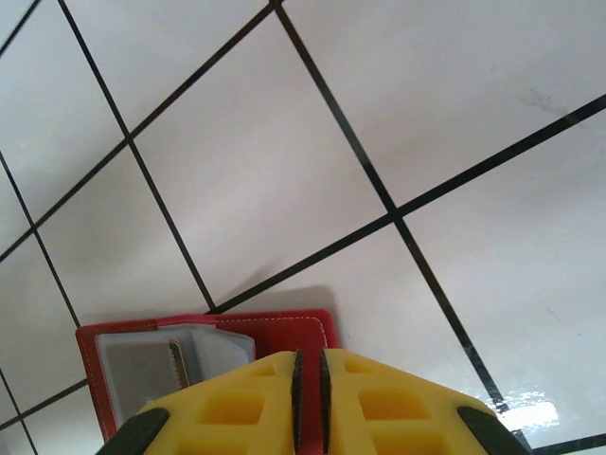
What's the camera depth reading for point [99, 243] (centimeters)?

approximately 21.0 centimeters

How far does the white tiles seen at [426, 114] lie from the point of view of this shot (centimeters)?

approximately 13.5 centimeters

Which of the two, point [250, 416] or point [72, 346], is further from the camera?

point [72, 346]

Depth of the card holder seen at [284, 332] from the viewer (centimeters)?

approximately 16.4 centimeters

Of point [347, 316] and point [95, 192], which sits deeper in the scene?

point [95, 192]

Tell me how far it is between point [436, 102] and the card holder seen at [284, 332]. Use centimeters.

approximately 11.1 centimeters

